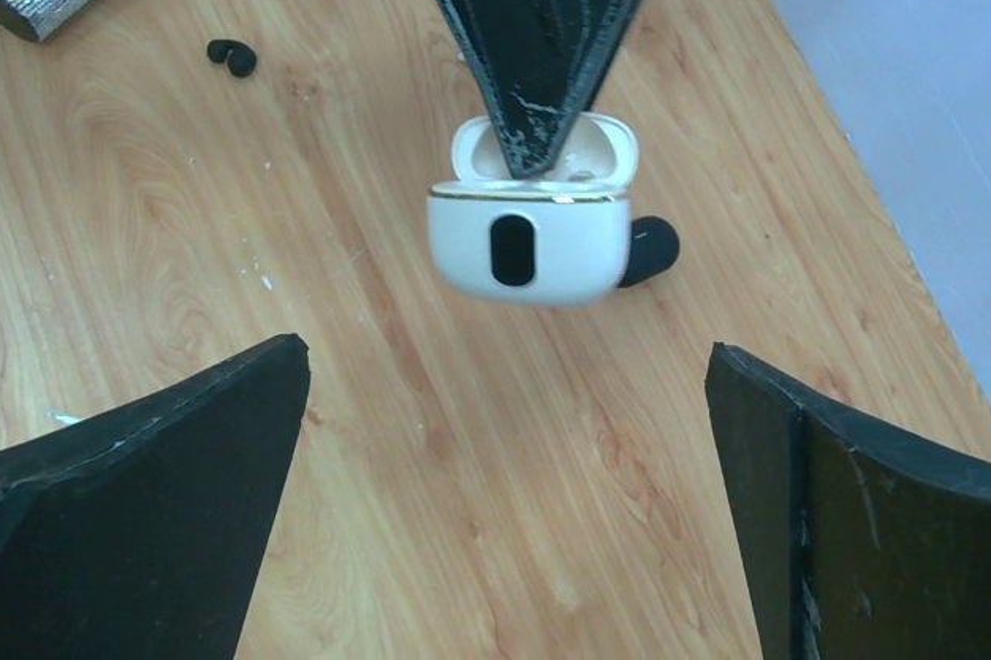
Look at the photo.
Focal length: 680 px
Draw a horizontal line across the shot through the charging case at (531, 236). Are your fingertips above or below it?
below
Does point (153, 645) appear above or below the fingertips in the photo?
below
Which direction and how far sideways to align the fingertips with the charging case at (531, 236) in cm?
0.6 cm right
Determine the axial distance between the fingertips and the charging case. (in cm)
3.3 cm
